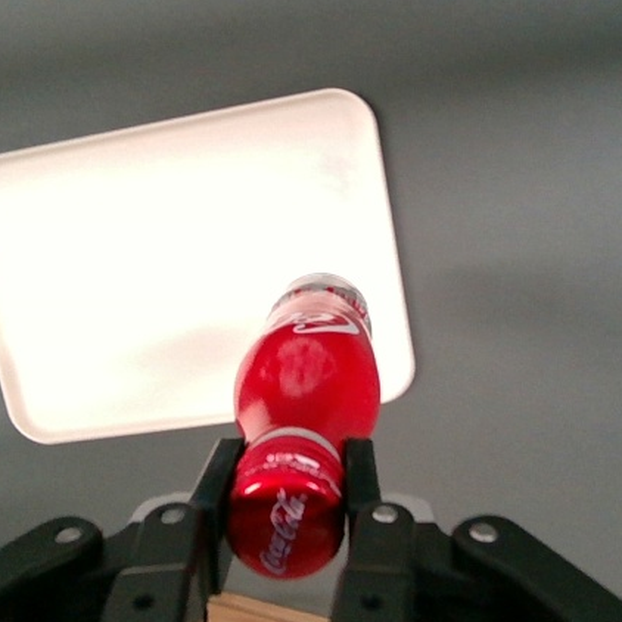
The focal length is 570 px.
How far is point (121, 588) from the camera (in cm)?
8.2
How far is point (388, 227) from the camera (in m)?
0.47
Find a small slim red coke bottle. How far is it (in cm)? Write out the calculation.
Location: (307, 392)
Edge pixels: (237, 422), (371, 430)
Size in the image = √((371 - 237)² + (430 - 422)²) = 134 px
Physical size ≈ 4.2 cm
Distance = focal length × physical size / size in the image = 570 × 4.2 / 134 = 17.9 cm
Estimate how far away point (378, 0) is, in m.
0.45
